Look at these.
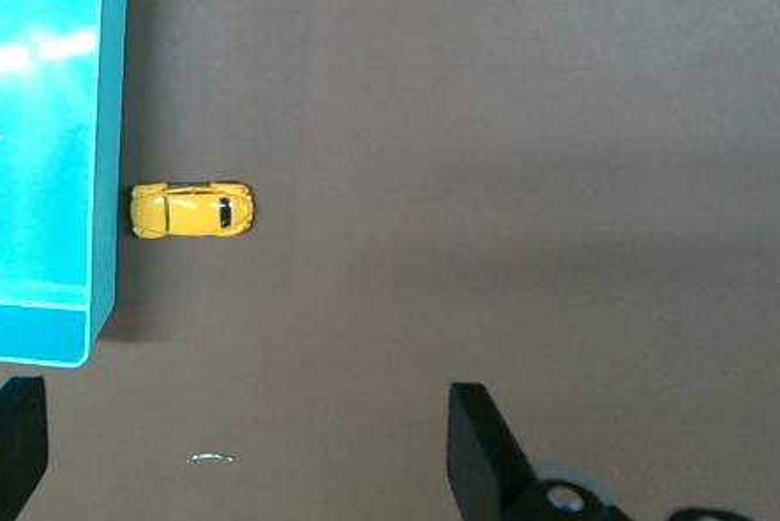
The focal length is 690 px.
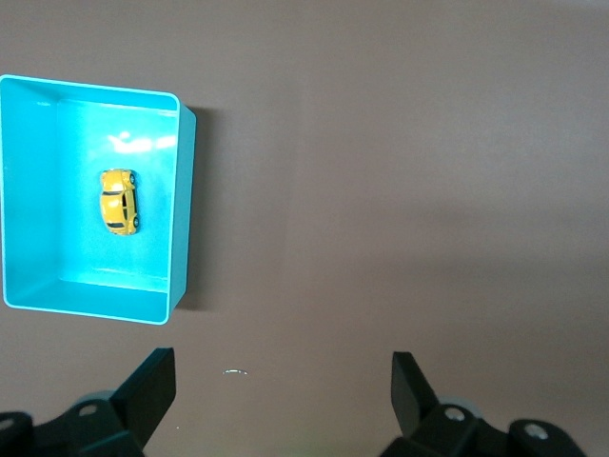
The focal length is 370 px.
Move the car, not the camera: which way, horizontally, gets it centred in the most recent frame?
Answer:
right
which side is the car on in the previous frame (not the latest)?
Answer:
left
